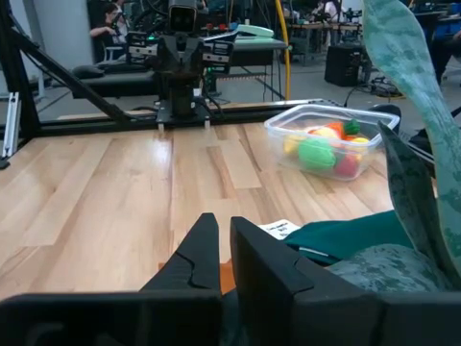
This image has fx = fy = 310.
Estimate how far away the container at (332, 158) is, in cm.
43.8
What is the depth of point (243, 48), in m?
0.967
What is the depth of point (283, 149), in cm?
50.6
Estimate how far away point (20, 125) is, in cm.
72.1
